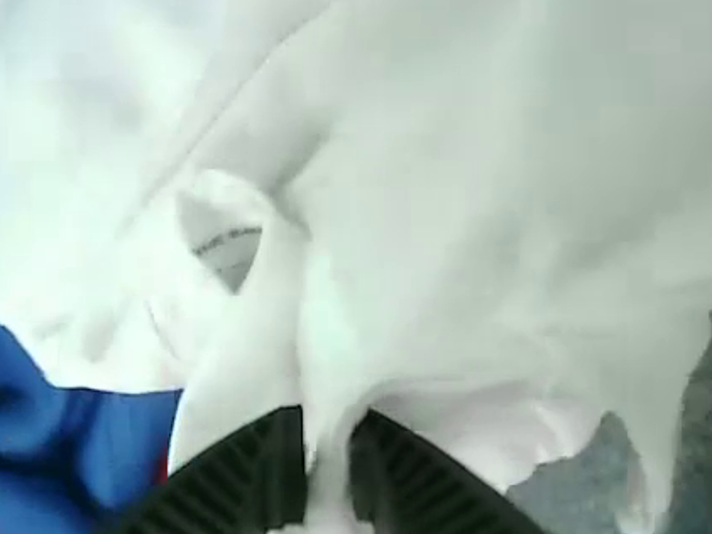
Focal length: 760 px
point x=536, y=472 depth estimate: 21.9cm
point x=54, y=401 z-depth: 18.6cm
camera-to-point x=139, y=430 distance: 18.6cm
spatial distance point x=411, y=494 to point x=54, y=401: 11.5cm
